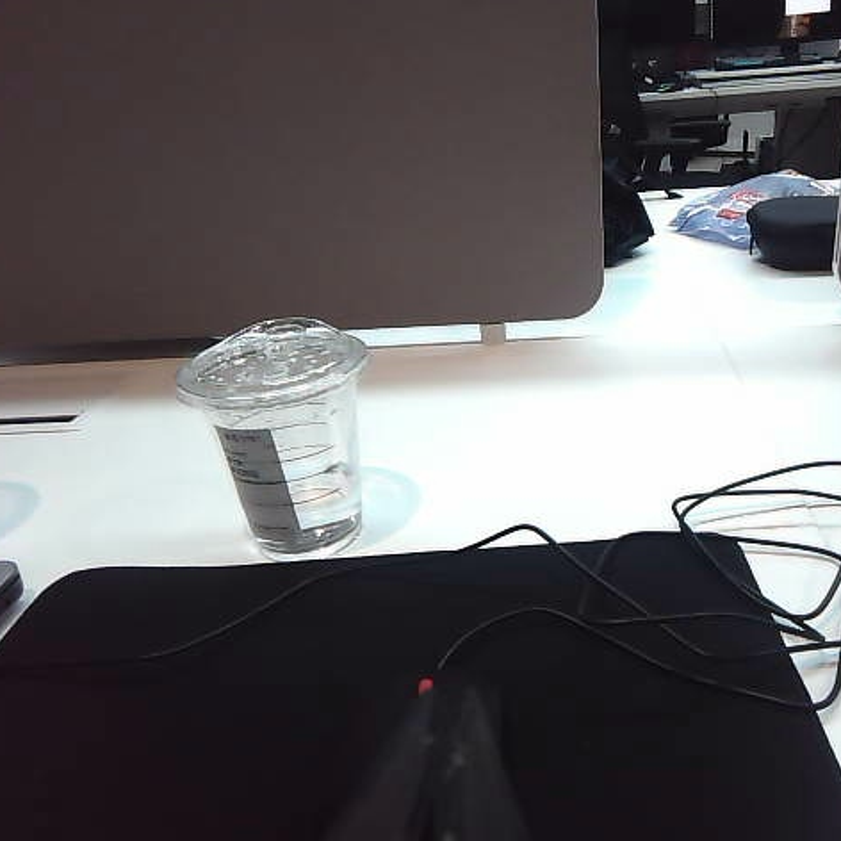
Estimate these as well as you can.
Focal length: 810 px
What's the lateral misalignment of the coffee cup relative to the jaws? A rough figure will do.
5 inches to the left.

If the end effector travels 6.1 inches straight along where it's pointed, does it stop short of the coffee cup? Reply YES or NO.
YES.

